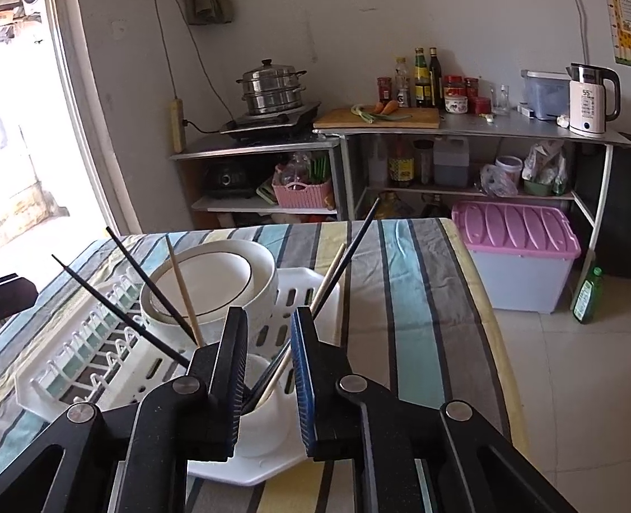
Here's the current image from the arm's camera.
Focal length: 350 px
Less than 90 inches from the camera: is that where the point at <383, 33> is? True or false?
True.
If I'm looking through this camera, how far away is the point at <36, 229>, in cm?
Around 275.2 centimeters.
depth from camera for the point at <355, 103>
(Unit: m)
Around 1.464 meters.
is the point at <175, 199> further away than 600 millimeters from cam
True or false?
True.
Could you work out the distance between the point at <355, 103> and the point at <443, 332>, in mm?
Around 1352 millimeters.
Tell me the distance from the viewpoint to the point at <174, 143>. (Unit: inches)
Around 52.1 inches.
